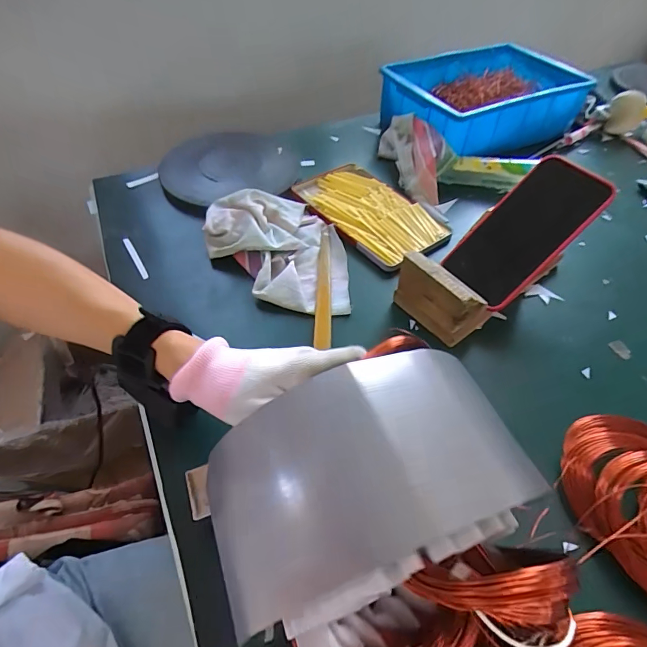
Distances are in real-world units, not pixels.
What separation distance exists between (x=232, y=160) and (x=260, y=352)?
1.400 feet

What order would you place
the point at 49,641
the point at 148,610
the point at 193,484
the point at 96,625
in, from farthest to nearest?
the point at 148,610
the point at 96,625
the point at 49,641
the point at 193,484

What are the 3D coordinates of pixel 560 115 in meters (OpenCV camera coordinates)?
(0.379, -0.333, 0.657)

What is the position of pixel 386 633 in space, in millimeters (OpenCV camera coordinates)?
(33, 163, 216)

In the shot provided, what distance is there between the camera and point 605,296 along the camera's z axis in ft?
1.516

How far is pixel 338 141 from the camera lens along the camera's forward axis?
672 mm

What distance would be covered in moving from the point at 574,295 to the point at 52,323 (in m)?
0.511

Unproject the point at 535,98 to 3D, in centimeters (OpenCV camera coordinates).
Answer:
(30.9, -32.7, 59.8)

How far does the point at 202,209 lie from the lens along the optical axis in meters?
0.515

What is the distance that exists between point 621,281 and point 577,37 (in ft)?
4.068

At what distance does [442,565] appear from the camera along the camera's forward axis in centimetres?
15.8

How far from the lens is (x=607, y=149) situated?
26.70 inches

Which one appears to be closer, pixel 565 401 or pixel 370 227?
pixel 565 401

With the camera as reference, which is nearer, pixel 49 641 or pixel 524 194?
pixel 49 641

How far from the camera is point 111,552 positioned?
464mm

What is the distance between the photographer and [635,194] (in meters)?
0.585

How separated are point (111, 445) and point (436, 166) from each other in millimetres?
695

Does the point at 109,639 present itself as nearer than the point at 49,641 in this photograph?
No

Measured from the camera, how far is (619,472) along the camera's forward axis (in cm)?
31.4

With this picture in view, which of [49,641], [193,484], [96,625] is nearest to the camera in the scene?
[193,484]

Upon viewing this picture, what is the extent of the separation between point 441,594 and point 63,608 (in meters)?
0.388

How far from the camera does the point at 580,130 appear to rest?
688 millimetres

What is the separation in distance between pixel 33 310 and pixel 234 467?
0.739 feet
